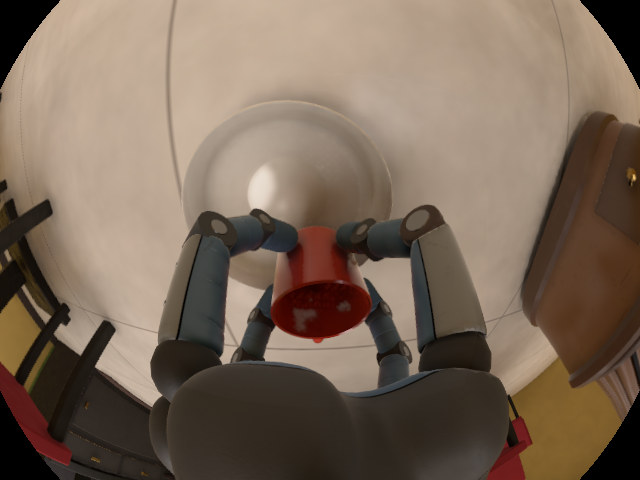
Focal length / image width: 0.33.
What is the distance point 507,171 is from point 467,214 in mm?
91

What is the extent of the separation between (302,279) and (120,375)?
4.737 ft

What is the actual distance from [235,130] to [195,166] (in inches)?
1.65

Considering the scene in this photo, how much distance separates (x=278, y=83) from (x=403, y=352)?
252 millimetres

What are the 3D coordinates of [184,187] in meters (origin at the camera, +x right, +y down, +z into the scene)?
(-0.107, -0.042, 0.142)

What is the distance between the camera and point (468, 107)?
164 mm

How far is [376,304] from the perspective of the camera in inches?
6.58

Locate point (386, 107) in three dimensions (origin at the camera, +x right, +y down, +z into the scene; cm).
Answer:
(6.4, -12.8, 17.2)

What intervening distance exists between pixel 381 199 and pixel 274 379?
17.1 centimetres

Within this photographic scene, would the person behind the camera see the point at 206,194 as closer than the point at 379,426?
No

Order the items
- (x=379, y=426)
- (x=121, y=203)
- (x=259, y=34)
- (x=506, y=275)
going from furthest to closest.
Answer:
(x=506, y=275) > (x=121, y=203) > (x=259, y=34) > (x=379, y=426)

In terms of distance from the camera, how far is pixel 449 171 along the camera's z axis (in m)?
0.202

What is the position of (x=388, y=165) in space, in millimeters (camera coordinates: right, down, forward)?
(70, -76, 201)

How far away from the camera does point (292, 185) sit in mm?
197

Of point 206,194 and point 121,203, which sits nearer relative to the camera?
point 206,194

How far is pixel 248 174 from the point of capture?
0.185m

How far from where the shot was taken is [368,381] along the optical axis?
44.7 cm

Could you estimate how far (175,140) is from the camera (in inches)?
6.95

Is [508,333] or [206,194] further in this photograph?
[508,333]

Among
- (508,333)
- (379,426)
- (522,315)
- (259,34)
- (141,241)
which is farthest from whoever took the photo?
(508,333)

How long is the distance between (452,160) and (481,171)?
0.050 metres

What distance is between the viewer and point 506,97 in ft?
0.487

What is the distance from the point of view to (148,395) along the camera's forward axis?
2.471 feet
